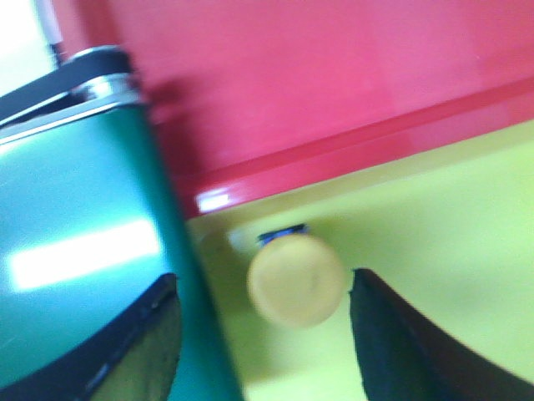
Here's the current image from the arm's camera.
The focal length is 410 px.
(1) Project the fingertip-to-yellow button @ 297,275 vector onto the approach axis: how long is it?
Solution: 1.7 in.
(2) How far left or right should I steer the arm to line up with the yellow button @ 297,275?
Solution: Right by 0.4 in.
